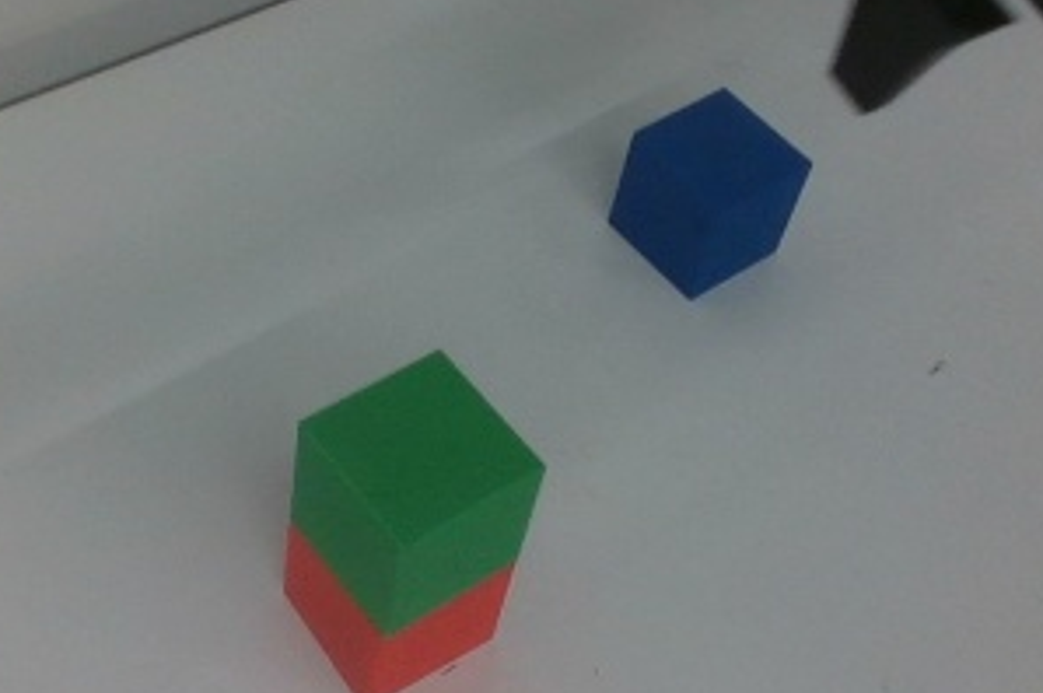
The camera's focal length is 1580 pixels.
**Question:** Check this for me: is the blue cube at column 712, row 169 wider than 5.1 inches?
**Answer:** no

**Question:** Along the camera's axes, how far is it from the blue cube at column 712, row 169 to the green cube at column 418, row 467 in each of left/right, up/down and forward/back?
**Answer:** left by 4.1 inches, down by 4.0 inches and back by 6.5 inches

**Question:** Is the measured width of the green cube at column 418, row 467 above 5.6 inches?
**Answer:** no

